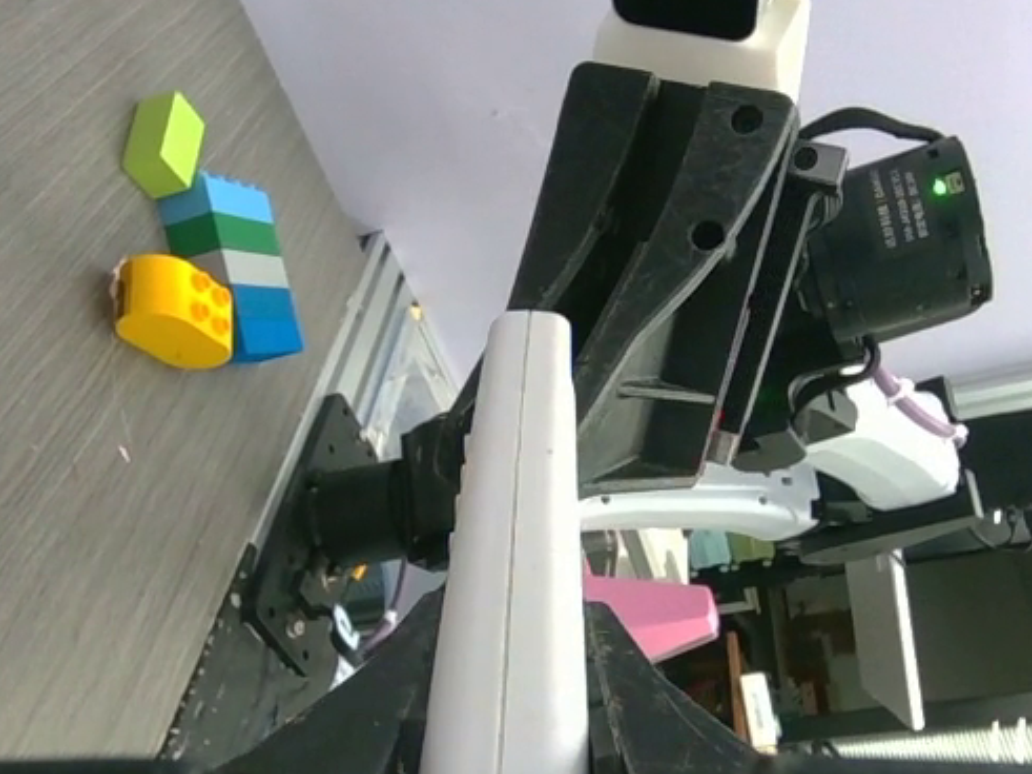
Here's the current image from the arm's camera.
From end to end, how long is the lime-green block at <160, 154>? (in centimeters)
5.7 cm
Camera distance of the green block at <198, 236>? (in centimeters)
48.7 cm
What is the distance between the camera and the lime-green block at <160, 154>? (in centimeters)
46.3 cm
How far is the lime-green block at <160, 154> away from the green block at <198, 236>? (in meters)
0.044 m
